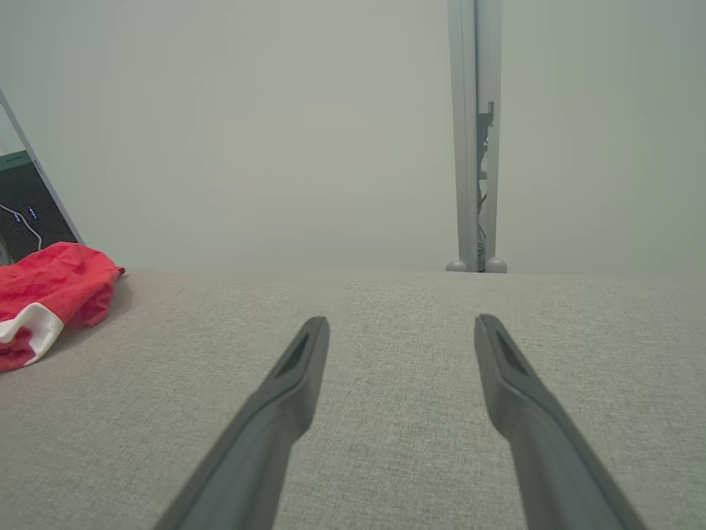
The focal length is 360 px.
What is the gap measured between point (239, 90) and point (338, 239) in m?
0.32

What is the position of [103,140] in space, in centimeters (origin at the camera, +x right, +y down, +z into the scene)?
(-52.8, -26.5, 81.8)

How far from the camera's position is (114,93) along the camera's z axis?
748 millimetres

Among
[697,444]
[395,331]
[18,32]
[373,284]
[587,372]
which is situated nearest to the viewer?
[697,444]

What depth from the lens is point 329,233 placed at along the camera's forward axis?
0.74m

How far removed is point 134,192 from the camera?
863mm

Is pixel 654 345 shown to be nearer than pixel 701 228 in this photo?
Yes

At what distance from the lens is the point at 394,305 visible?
1.099ft

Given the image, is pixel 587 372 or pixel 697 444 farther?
pixel 587 372

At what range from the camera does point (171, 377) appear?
29.0cm

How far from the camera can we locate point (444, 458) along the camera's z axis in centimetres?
18.6

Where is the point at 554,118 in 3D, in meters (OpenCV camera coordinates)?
(0.306, -0.223, 0.518)

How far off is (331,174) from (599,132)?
1.466 feet

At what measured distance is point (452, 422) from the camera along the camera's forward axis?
0.20 m

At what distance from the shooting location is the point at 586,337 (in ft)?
0.82

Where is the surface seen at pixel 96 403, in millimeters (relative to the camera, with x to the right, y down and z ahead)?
(-185, 101, 280)

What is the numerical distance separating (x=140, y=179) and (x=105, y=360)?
2.059 ft

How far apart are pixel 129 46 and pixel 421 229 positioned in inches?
24.73

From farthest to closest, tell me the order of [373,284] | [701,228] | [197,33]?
[197,33] > [701,228] > [373,284]

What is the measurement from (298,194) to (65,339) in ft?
1.44

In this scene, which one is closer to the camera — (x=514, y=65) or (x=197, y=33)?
(x=514, y=65)

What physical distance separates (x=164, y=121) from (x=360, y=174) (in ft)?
1.33

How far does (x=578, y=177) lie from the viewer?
543mm
